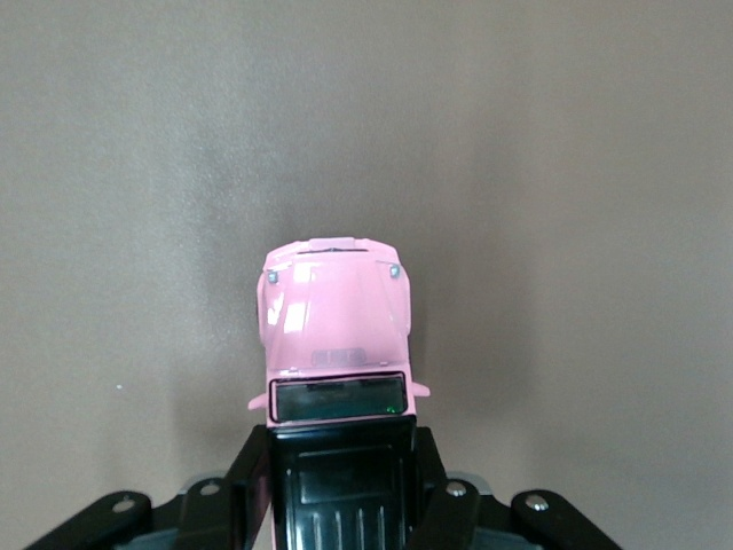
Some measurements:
What depth does the camera see point [246, 39] at in metres? Answer: 0.164 metres
Give the pixel coordinates of the jeep. Answer: [335, 343]
